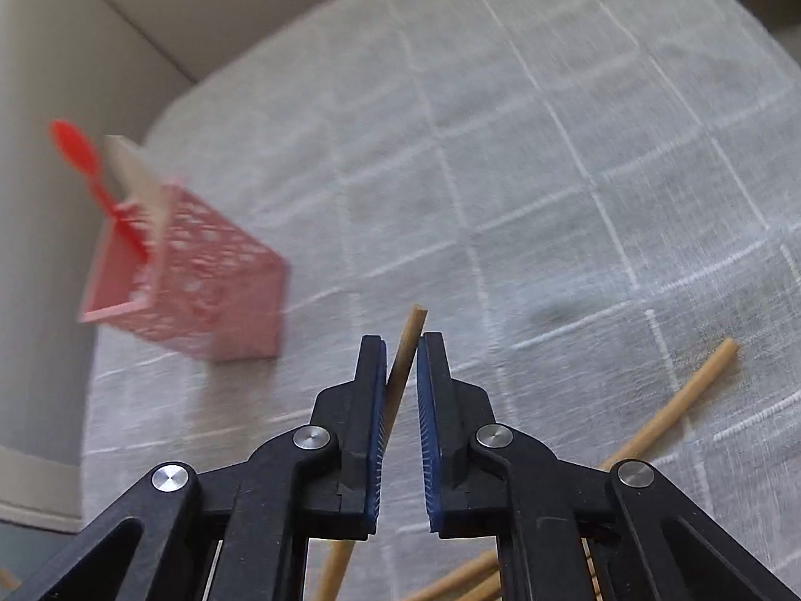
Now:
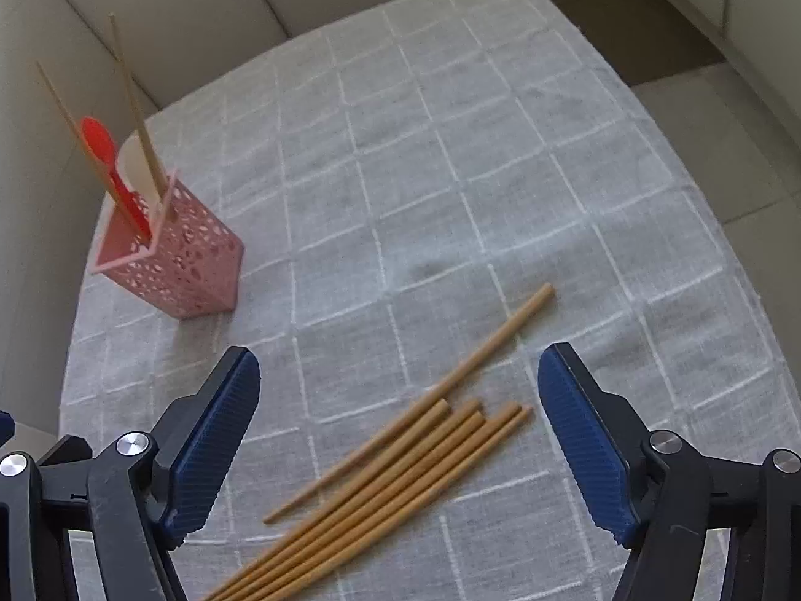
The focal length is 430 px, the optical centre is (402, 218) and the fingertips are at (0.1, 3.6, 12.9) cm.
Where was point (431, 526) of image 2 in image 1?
out of view
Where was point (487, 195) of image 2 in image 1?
[632, 199]
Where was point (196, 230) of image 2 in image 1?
[214, 252]
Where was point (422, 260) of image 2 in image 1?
[546, 300]
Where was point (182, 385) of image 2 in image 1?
[211, 455]
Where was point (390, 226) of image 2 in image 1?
[495, 244]
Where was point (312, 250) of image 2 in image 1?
[383, 277]
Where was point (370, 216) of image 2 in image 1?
[463, 227]
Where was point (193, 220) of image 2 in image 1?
[213, 239]
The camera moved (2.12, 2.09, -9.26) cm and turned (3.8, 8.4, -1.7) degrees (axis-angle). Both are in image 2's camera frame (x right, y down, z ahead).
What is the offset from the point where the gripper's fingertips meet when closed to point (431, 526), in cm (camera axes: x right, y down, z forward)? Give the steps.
In image 1: out of view, so can't triangulate
Depth by eye ~ 18.3 cm
Right of the camera ~ 1.5 cm
Down from the camera ~ 16.1 cm
From the fingertips = (right, down, depth) - fingertips = (1.5, 16.1, 18.3) - (0.1, 3.6, 12.9) = (1.4, 12.5, 5.4) cm
If I closed now, would that point be between the fingertips? no
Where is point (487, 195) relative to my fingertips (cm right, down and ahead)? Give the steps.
In image 1: (632, 199)
Lens distortion: too large to triangulate
Depth by eye ~ 27.4 cm
Right of the camera = (x - centre x) * depth / focal length = (487 - 402) * 27.4 / 430 = 5.4 cm
Down from the camera = (y - centre y) * depth / focal length = (195 - 218) * 27.4 / 430 = -1.5 cm
From the fingertips = (right, down, depth) - fingertips = (5.4, -1.5, 27.4) - (0.1, 3.6, 12.9) = (5.3, -5.1, 14.5) cm
If I closed now, would that point be between the fingertips? no
